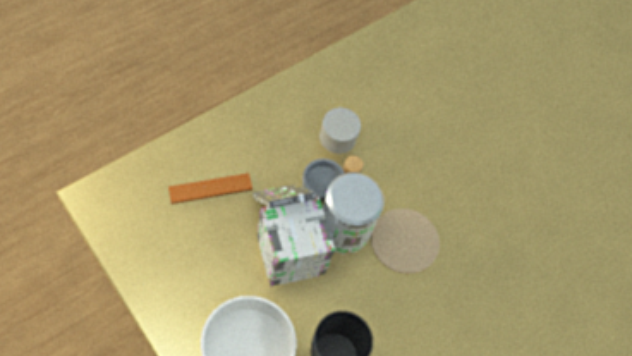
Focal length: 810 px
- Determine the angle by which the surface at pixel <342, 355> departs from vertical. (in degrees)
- approx. 90 degrees
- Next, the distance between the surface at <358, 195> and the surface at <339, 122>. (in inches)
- approx. 6.4 in
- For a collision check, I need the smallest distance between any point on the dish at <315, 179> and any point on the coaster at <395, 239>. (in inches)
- approx. 2.5 in
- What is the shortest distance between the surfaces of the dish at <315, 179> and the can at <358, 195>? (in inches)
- approx. 0.3 in
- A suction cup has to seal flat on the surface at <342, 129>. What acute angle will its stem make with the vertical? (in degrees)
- approx. 1 degree
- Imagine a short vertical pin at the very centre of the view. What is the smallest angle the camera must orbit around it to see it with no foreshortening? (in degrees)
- approx. 63 degrees
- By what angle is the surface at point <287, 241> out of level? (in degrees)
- approx. 0 degrees
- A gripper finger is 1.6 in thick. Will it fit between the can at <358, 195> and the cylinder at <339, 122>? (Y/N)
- Y
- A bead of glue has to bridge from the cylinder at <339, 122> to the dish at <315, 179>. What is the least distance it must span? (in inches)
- approx. 0.9 in
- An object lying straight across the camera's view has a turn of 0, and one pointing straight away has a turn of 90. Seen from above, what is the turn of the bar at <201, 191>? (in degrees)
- approx. 14 degrees
